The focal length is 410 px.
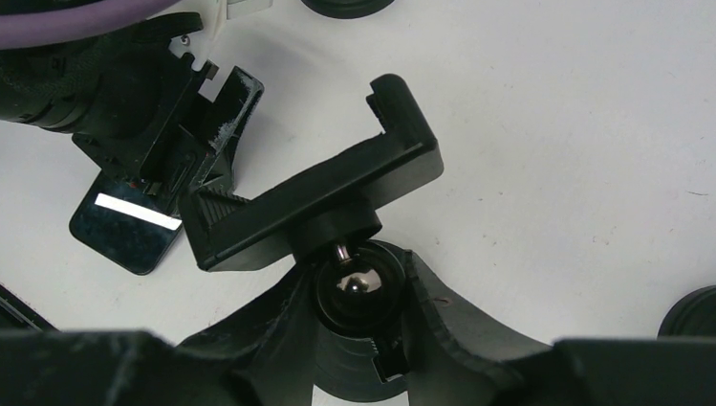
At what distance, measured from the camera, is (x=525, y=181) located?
325mm

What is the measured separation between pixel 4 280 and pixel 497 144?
1.401 feet

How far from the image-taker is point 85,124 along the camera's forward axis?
21.3 centimetres

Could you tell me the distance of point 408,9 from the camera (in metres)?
0.381

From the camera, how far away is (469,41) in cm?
36.5

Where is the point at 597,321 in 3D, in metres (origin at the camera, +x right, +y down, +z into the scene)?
(0.174, 0.085, 0.291)

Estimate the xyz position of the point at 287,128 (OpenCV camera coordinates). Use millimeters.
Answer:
(-61, -64, 359)

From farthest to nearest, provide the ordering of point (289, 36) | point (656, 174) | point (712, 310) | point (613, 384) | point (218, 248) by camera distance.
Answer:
point (289, 36)
point (656, 174)
point (712, 310)
point (218, 248)
point (613, 384)

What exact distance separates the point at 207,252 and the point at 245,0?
0.193m

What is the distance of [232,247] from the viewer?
0.112 metres

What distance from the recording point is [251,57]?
1.257 feet

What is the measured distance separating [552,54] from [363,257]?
322 mm

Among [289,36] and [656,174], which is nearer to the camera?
[656,174]

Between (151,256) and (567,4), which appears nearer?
(151,256)

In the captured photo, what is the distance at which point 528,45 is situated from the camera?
35.8 centimetres

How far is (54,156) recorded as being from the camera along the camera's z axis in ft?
1.235

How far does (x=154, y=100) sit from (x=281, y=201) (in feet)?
0.541

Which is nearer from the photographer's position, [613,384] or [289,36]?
[613,384]

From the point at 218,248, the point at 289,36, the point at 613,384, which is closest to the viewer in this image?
the point at 613,384

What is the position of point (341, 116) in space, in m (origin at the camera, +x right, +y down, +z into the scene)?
(-0.014, -0.074, 0.357)

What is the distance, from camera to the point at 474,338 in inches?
2.99

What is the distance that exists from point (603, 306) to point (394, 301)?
250 millimetres

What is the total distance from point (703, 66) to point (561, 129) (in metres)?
0.132
